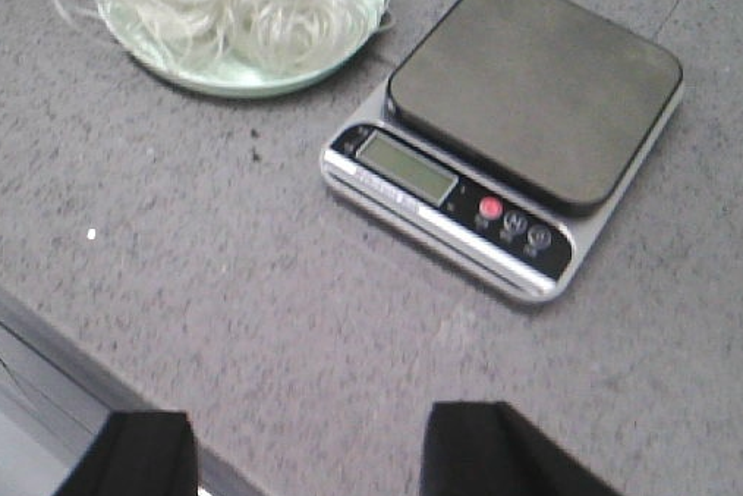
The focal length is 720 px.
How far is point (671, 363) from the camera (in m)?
0.37
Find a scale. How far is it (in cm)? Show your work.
Position in the image: (500, 144)
Edges: (403, 62), (621, 194)
Size in the image = √((621 − 403)² + (194 − 62)²) = 255 px
Physical size ≈ 14.0 cm
Distance from the camera = focal length × physical size ÷ size in the image = 720 × 14.0 ÷ 255 = 39.5 cm
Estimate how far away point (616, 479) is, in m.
0.34
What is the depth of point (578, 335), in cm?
37.6
